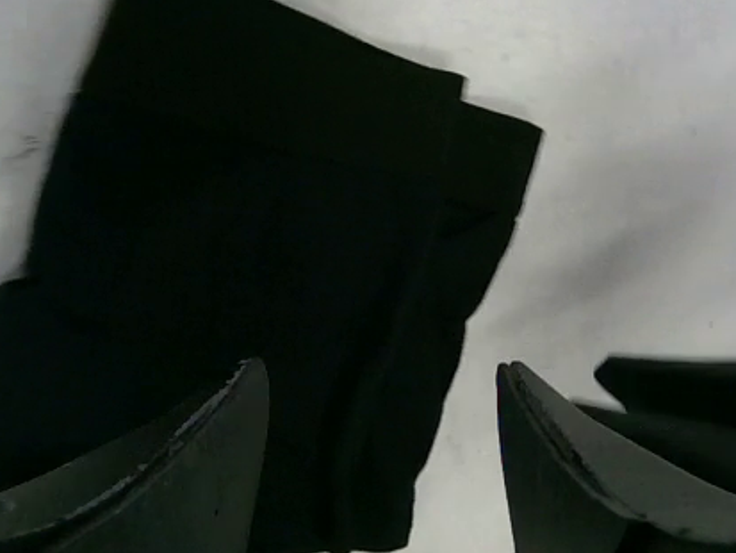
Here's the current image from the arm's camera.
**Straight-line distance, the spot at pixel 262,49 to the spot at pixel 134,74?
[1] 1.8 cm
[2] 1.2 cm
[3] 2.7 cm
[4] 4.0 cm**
[4] 4.0 cm

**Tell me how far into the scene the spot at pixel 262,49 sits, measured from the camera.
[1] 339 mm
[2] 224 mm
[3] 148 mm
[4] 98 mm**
[2] 224 mm

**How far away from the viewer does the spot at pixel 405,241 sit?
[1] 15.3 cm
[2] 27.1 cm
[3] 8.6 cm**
[2] 27.1 cm

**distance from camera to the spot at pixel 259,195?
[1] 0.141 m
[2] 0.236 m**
[2] 0.236 m

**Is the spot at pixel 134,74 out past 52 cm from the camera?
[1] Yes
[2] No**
[2] No

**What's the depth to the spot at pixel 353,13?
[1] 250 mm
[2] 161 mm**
[1] 250 mm

